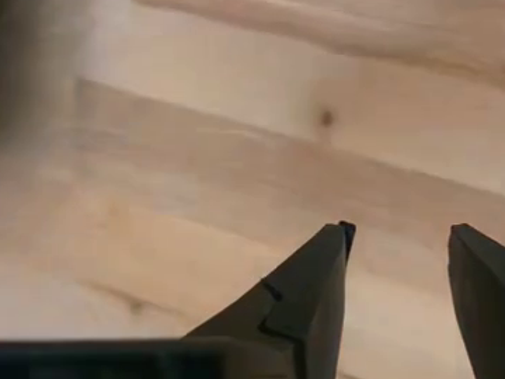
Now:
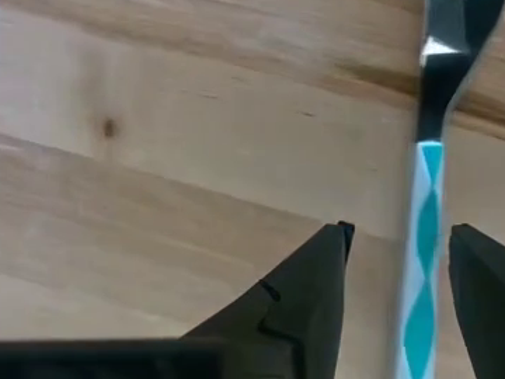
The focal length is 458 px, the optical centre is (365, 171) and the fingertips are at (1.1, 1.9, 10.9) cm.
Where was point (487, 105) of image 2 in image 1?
out of view
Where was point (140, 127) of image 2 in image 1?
[352, 118]
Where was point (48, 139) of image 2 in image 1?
[280, 128]
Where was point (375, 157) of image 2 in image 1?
out of view
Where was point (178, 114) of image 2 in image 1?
[382, 108]
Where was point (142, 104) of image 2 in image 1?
[355, 101]
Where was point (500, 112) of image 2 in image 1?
out of view
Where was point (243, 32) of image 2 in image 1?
[437, 47]
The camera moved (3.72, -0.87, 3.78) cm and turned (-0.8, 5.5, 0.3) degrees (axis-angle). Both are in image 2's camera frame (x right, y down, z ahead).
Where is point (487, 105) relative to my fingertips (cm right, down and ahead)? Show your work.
Match in image 1: out of view, so can't triangulate
Estimated depth: about 10.7 cm
Right of the camera = (x - centre x) * depth / focal length = (487 - 365) * 10.7 / 458 = 2.9 cm
Down from the camera = (y - centre y) * depth / focal length = (105 - 171) * 10.7 / 458 = -1.5 cm
Offset = (right, down, depth) - fingertips = (2.9, -1.5, 10.7) - (1.1, 1.9, 10.9) = (1.8, -3.4, -0.2) cm
Between the fingers? no
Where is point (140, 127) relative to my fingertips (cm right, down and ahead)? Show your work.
Match in image 1: (352, 118)
Lens distortion: small
Without the rotation = (352, 118) rotated by (0.8, -5.5, -0.3) degrees = (307, 111)
Parallax in x = 307 - 140 = 167 px
Pixels from centre = 307 - 365 = -58 px
Depth = (focal length * move right - pixels from centre * move ahead) / parallax = (458 * 3.72 - (-58) * 3.78) / 167 = (1703.76 - (-219.24)) / 167 = 1923 / 167 = 11.5 cm
Right of the camera = (x - centre x) * depth / focal length = (140 - 365) * 11.5 / 458 = -5.6 cm
Down from the camera = (y - centre y) * depth / focal length = (127 - 171) * 11.5 / 458 = -1.1 cm
Offset = (right, down, depth) - fingertips = (-5.6, -1.1, 11.5) - (1.1, 1.9, 10.9) = (-6.7, -3.0, 0.6) cm
Between the fingers? no
